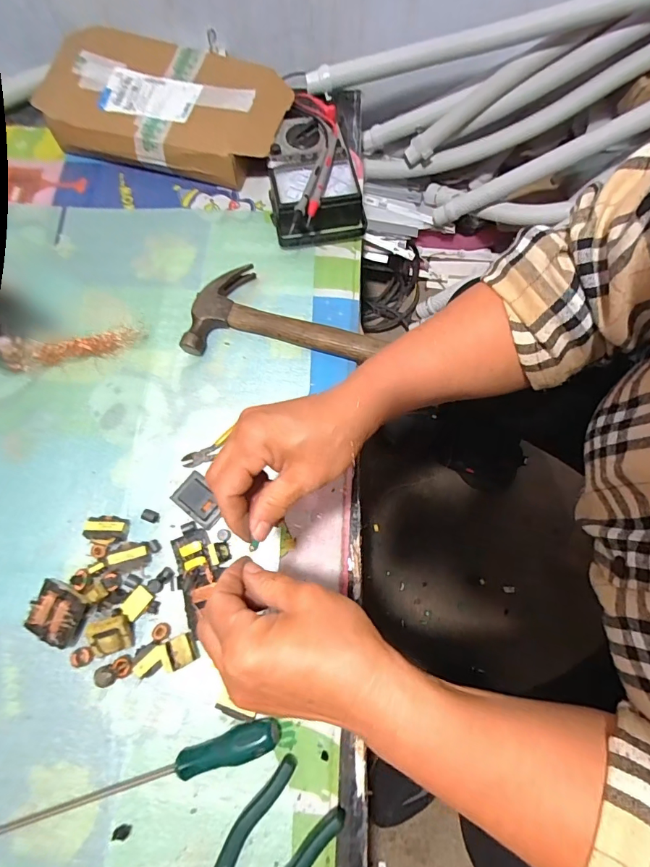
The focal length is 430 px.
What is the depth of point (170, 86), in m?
0.578
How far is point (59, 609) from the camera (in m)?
0.429
